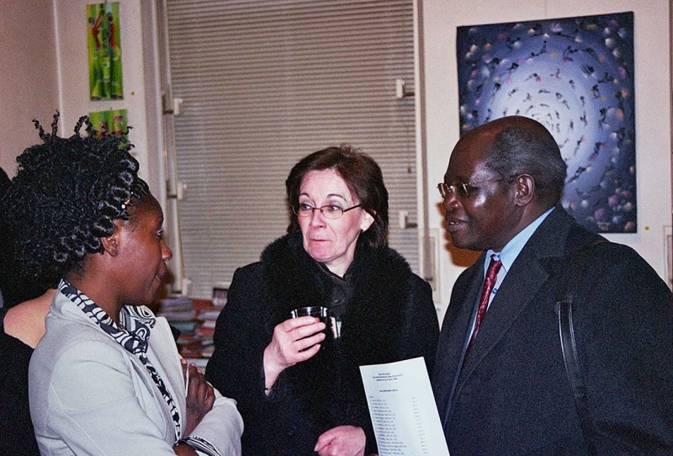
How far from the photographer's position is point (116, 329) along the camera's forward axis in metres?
1.70

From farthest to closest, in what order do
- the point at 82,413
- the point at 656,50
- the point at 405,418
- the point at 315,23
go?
the point at 315,23, the point at 656,50, the point at 405,418, the point at 82,413

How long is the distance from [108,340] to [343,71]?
3137 millimetres

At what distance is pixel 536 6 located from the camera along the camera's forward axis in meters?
3.88

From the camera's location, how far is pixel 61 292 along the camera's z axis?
1676 mm

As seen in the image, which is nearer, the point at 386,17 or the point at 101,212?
the point at 101,212

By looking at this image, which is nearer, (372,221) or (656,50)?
(372,221)

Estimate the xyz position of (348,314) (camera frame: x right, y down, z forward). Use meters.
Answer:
(0.05, 0.32, 2.60)

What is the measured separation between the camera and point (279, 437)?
2.47 metres

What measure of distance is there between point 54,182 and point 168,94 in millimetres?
3237

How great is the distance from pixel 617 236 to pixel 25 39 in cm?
364

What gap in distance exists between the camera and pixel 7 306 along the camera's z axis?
2.69 m

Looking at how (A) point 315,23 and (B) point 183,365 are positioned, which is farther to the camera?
(A) point 315,23

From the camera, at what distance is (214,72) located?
4.67 metres

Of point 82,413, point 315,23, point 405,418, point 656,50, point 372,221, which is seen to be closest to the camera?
point 82,413

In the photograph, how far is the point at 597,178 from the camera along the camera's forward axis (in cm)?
387

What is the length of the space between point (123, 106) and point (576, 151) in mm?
2815

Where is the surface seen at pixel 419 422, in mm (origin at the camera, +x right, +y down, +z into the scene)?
(239, 561, 2025)

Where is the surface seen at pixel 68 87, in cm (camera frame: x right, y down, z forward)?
(-176, -93, 462)

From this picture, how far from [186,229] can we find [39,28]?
1569 millimetres

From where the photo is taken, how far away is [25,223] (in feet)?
5.53

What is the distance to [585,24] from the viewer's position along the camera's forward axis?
3.81 meters

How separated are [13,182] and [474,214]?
128 centimetres
